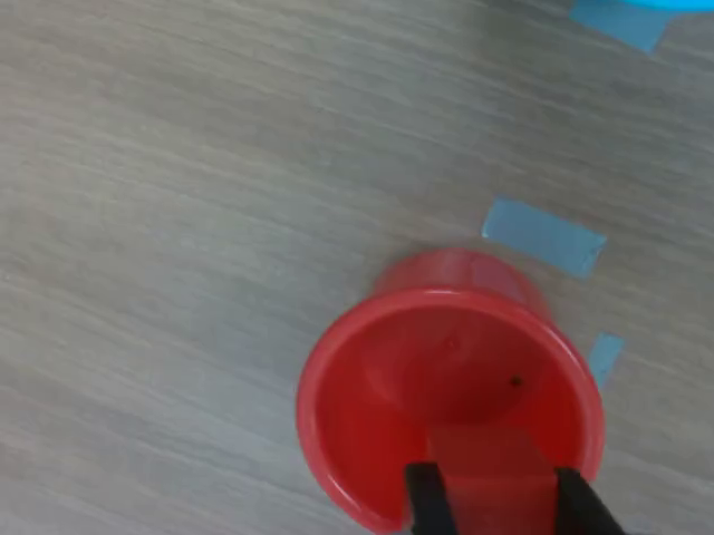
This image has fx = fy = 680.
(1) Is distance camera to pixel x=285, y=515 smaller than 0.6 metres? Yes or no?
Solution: Yes.
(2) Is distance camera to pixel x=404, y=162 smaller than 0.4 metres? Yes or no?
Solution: Yes.
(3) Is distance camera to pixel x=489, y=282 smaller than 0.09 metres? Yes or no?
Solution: No.
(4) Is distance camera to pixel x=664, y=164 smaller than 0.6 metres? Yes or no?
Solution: Yes.
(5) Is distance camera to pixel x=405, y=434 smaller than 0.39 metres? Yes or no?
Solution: Yes.
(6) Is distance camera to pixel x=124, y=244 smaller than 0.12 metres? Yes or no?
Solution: No.
